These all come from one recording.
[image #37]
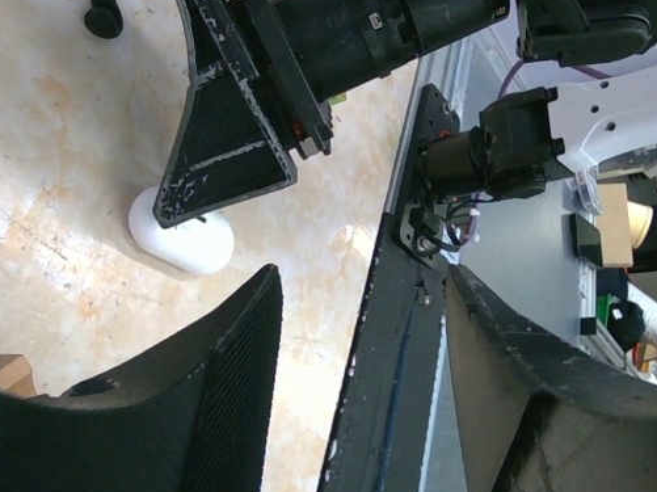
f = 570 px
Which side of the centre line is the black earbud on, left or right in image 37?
left

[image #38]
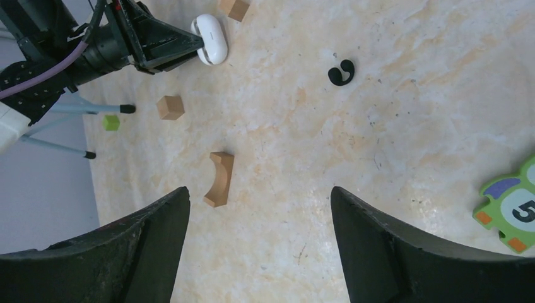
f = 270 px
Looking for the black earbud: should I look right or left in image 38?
right

